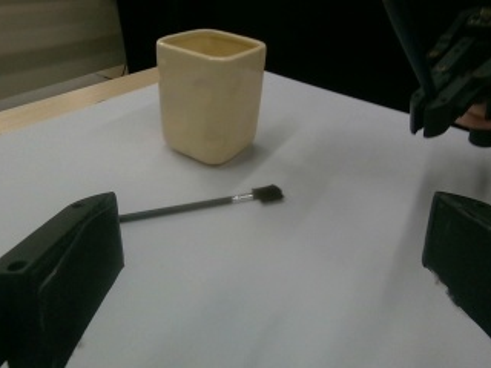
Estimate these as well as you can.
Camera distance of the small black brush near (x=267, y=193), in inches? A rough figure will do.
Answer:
About 12 inches from the camera.
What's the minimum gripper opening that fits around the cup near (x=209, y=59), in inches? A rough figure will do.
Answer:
Close to 4 inches.
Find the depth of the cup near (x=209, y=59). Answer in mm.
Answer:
267 millimeters or so.
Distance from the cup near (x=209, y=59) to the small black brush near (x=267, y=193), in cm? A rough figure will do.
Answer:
The distance is about 13 centimeters.
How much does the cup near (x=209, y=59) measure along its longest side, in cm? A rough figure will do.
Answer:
14 centimeters, roughly.
